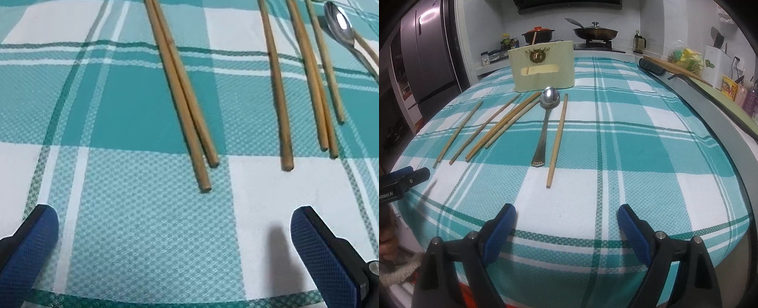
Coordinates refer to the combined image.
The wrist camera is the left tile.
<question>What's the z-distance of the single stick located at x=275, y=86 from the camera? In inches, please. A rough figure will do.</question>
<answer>7</answer>
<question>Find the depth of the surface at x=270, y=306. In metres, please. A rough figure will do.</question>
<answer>0.10</answer>
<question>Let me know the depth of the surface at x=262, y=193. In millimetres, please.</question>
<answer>137</answer>
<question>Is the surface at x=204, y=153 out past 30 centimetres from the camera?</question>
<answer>No.</answer>
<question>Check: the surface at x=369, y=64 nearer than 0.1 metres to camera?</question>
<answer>No.</answer>
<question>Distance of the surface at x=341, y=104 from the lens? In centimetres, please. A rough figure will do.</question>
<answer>19</answer>
